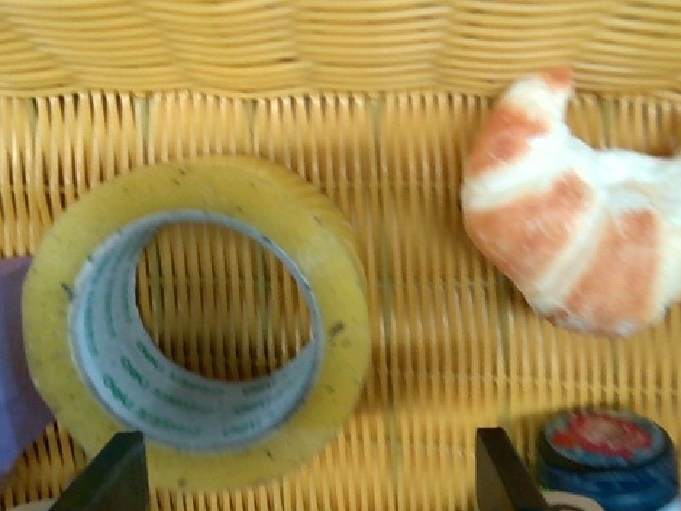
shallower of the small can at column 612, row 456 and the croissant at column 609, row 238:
The croissant
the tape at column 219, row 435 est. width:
11.0 centimeters
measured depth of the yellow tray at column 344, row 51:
18.2 centimeters
